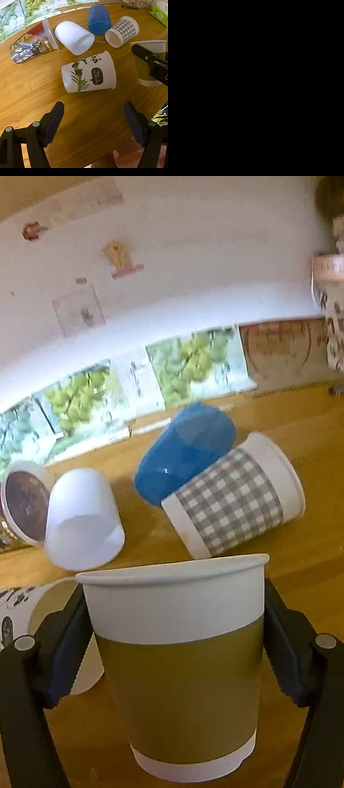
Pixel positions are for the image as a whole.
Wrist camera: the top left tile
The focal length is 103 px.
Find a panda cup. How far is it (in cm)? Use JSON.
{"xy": [88, 72], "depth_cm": 16.1}
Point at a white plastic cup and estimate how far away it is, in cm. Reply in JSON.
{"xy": [74, 38], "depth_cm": 20.5}
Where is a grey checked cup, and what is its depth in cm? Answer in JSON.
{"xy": [123, 31], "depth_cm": 23.0}
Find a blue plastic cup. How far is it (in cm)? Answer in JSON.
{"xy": [99, 19], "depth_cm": 24.8}
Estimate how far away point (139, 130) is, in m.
0.07
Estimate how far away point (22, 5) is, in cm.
27.3
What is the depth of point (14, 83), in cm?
19.5
